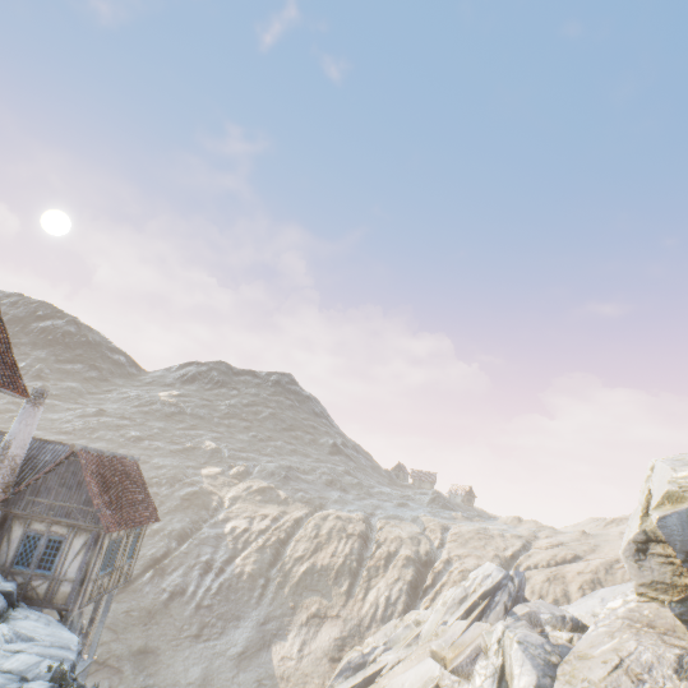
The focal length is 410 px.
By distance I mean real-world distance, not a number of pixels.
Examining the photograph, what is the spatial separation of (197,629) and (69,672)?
92.5 feet

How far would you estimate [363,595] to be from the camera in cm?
4196

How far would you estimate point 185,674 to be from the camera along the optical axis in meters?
30.7

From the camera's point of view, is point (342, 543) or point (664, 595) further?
point (342, 543)

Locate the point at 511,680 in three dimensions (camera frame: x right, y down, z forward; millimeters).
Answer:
(9392, 19069, 23688)

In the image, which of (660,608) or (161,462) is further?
(161,462)

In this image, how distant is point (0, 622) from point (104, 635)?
24.0 metres

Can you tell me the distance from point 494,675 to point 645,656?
800 cm

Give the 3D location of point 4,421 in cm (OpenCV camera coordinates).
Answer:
(-5453, 1255, 6410)

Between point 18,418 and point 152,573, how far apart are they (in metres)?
29.2

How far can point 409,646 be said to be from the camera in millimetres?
33025

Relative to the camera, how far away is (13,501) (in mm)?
16702

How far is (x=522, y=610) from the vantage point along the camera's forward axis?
29.3 metres

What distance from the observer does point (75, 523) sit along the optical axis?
54.9ft

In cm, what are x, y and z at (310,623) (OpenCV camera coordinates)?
(-314, 2574, 3791)

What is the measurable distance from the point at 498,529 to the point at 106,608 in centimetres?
5751

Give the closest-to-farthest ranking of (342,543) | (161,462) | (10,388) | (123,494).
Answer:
(10,388)
(123,494)
(342,543)
(161,462)

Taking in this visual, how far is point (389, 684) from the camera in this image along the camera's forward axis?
2887 cm

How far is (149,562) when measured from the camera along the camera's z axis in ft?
135

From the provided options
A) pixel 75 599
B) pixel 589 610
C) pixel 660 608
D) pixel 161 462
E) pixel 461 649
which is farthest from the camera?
pixel 161 462

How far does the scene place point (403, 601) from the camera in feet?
133

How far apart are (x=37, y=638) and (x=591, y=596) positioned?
39.6 meters

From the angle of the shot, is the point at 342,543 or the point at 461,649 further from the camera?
the point at 342,543
